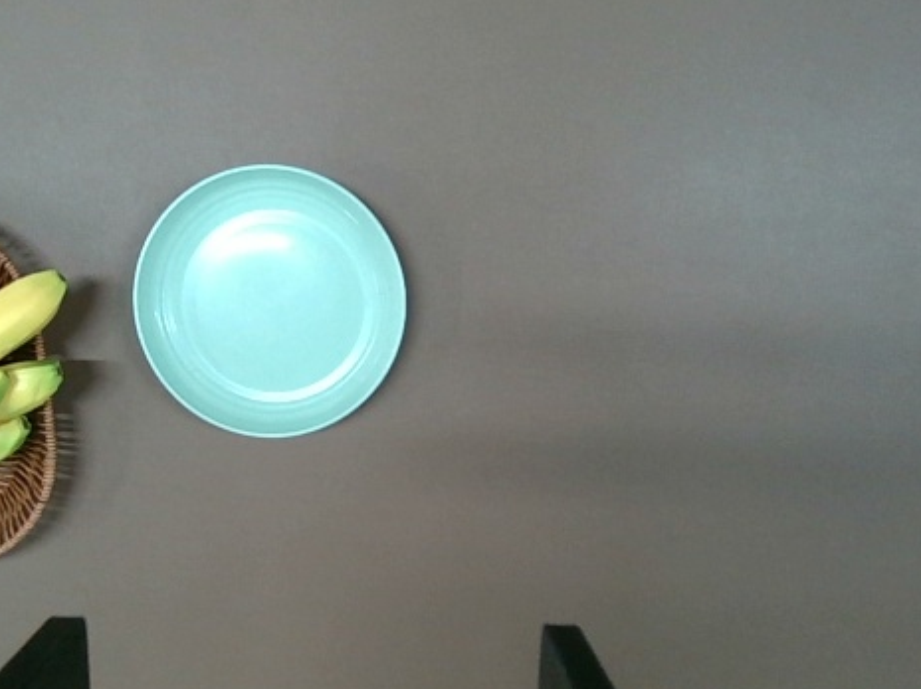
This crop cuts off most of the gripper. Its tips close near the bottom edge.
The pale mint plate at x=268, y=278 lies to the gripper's left.
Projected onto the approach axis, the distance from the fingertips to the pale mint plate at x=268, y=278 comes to 0.419 metres.
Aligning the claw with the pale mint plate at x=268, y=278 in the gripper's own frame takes 0.062 metres left and 0.099 metres up.
